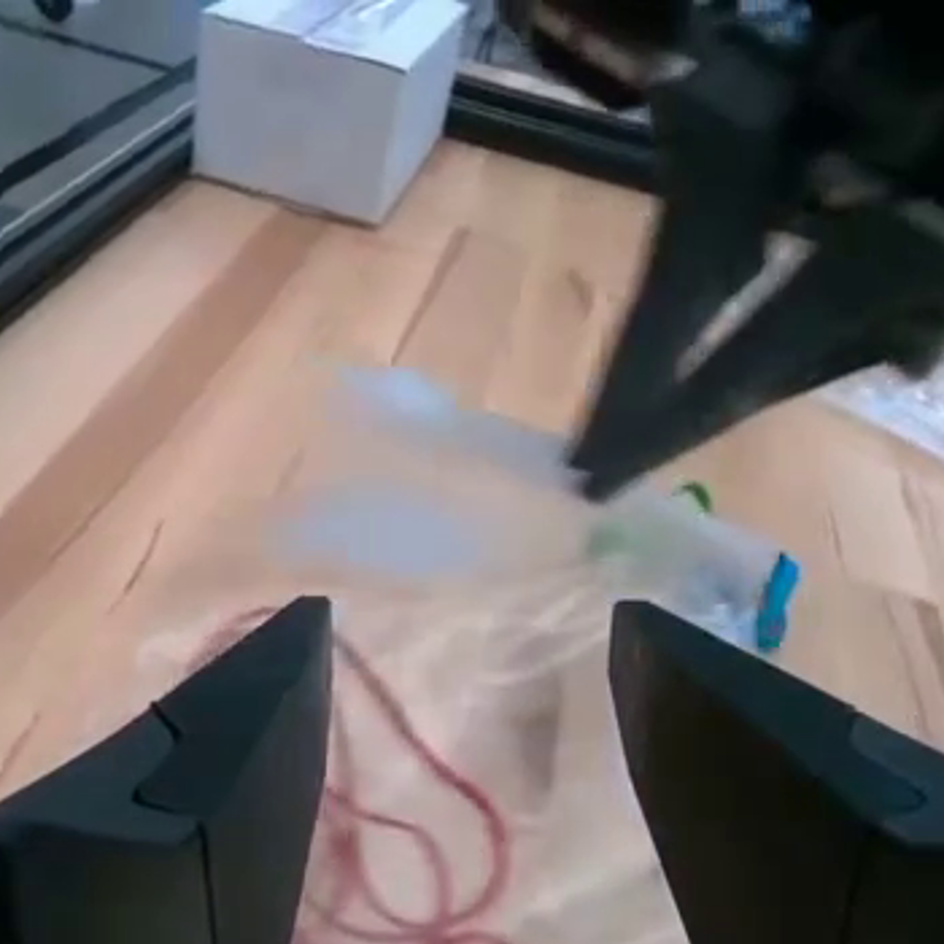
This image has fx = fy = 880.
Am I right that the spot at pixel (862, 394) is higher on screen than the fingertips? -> Yes
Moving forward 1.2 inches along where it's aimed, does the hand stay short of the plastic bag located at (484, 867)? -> Yes
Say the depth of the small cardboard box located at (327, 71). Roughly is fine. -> 16 inches
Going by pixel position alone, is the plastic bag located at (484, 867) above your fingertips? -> No
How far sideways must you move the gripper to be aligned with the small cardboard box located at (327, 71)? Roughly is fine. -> Left 2 inches
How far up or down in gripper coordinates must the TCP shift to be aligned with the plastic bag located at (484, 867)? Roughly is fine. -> Down 4 inches
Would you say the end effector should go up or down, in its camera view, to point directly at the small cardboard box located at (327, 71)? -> Up
